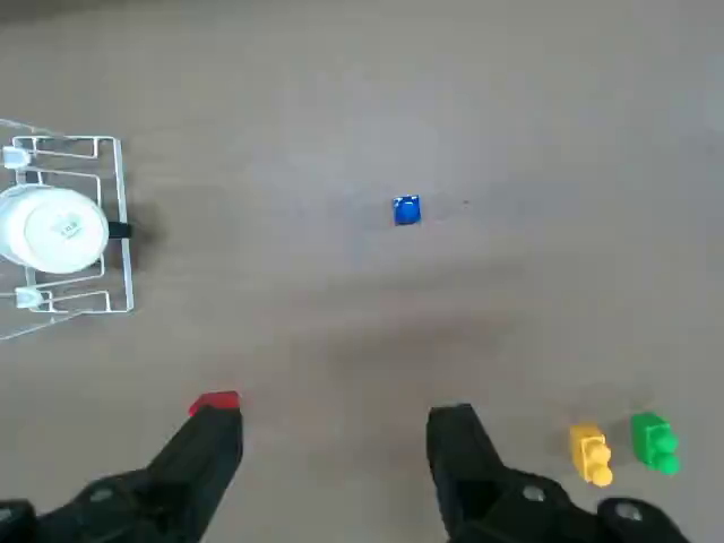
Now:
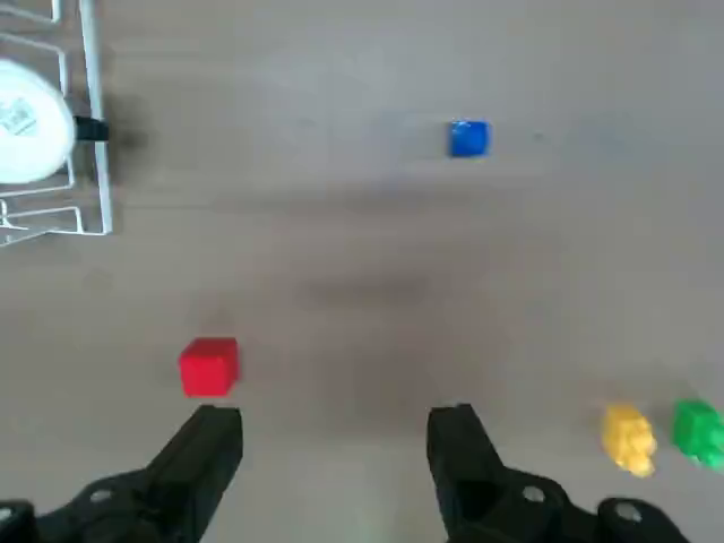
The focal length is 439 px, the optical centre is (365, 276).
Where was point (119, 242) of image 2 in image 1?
[139, 318]
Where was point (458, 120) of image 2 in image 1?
[398, 196]
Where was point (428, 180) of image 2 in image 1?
[381, 244]
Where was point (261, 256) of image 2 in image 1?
[254, 318]
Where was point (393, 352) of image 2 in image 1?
[371, 391]
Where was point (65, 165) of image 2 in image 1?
[98, 259]
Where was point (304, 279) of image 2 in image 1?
[290, 334]
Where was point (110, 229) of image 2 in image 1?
[132, 306]
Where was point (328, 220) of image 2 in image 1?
[305, 283]
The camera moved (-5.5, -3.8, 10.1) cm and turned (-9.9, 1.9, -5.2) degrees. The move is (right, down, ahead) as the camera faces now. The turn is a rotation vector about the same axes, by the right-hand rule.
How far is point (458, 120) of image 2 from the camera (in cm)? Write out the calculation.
Match in image 1: (398, 196)
Lens distortion: small
Corrected for the turn = (398, 196) rotated by (9.9, -1.9, 5.2) degrees = (396, 118)
Parallax in x = 396 - 458 = -62 px
Pixels from centre = 396 - 365 = 31 px
Depth = (focal length * move right - pixels from centre * move ahead) / parallax = (439 * (-5.5) - 31 * 10.1) / (-62) = (-2414.5 - 313.1) / (-62) = -2727.6 / (-62) = 44.0 cm
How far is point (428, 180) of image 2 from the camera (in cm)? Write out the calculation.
Match in image 1: (381, 244)
Lens distortion: small
Corrected for the turn = (381, 244) rotated by (9.9, -1.9, 5.2) degrees = (373, 167)
Parallax in x = 373 - 428 = -55 px
Pixels from centre = 373 - 365 = 8 px
Depth = (focal length * move right - pixels from centre * move ahead) / parallax = (439 * (-5.5) - 8 * 10.1) / (-55) = (-2414.5 - 80.8) / (-55) = -2495.3 / (-55) = 45.4 cm
